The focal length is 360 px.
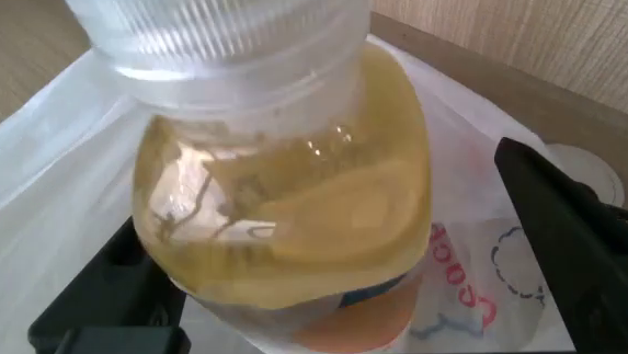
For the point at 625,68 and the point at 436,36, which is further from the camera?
the point at 436,36

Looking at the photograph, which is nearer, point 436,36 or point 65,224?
point 65,224

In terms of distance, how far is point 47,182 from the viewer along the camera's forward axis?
23.7 centimetres

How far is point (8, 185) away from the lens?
0.779ft

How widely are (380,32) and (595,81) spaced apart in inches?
6.75

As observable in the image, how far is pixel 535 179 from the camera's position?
0.307 feet

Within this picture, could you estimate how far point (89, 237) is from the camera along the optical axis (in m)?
0.209

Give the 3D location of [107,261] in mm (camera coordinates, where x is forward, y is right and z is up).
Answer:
(77, -43, -18)

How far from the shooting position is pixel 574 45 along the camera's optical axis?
221 mm

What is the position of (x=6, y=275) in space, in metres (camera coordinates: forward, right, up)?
(0.198, -0.166, -0.053)

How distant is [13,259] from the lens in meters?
0.204

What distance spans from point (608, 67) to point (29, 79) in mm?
439

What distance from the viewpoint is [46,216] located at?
0.220 m

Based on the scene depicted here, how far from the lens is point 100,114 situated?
0.274 m

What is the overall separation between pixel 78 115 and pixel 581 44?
1.169 feet

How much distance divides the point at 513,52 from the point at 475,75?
0.031 meters

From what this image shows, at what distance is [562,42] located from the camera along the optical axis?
0.740 ft

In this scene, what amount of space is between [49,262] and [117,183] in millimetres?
57

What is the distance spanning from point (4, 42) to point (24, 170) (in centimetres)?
19.4

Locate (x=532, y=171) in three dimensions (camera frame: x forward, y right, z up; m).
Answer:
(0.097, 0.061, 0.002)
